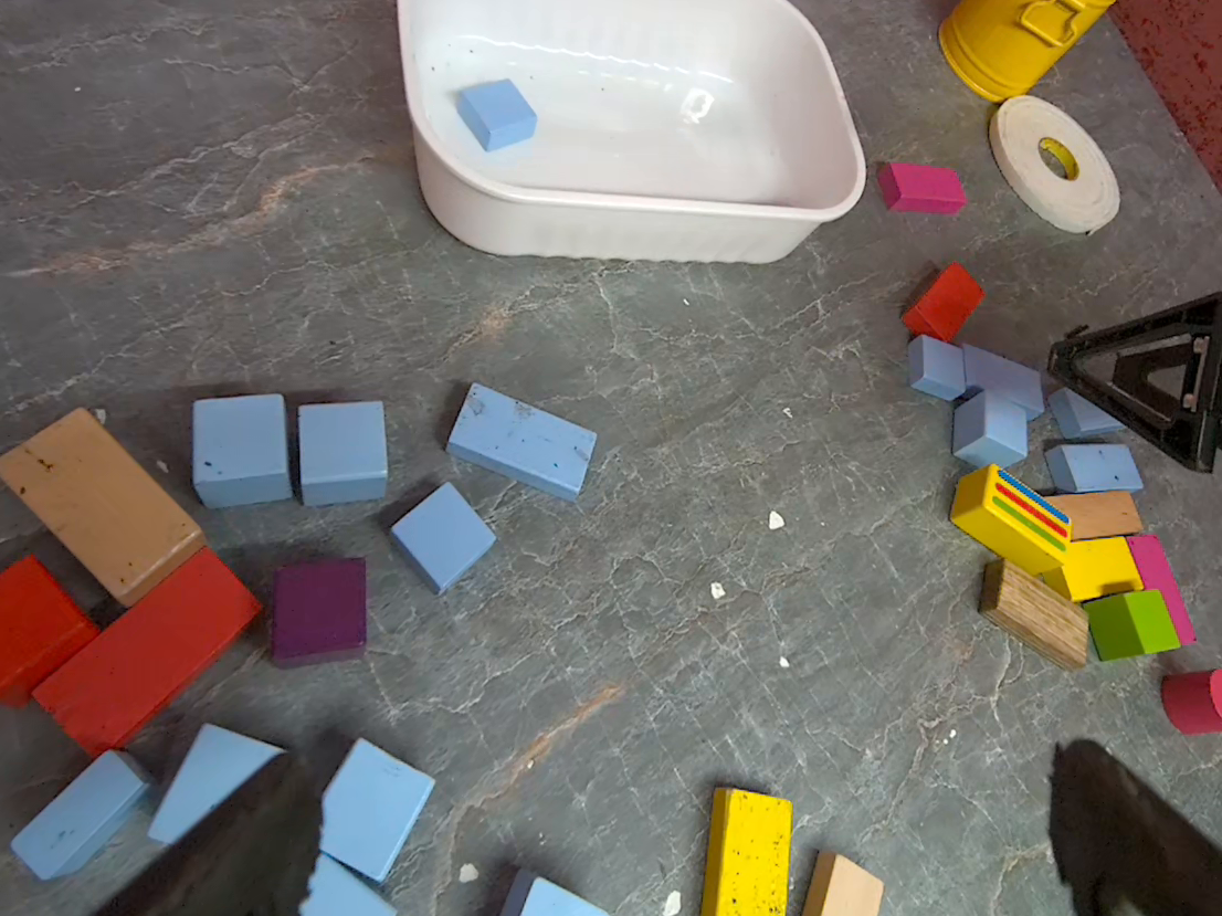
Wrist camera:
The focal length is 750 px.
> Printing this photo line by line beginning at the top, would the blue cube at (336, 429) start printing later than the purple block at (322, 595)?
no
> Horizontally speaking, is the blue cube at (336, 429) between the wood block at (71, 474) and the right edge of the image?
yes
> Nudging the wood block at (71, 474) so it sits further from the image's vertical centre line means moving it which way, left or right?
left
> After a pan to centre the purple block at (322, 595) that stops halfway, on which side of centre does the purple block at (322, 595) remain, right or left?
left
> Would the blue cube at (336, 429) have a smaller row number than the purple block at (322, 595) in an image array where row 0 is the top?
yes
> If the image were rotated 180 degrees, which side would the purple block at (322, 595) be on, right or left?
right
